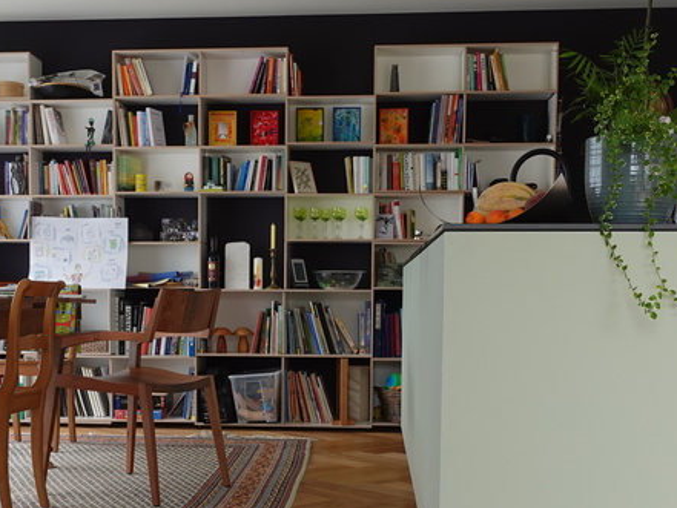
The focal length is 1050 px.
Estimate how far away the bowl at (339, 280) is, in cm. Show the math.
Edge pixels: (314, 274), (364, 275)
Real size: about 30.2 cm
Size in the image = sqrt((364 - 314)^2 + (275 - 274)^2) = 50 px
Depth = focal length * real size / size in the image = 1050 * 30.2 / 50 = 634.2 cm
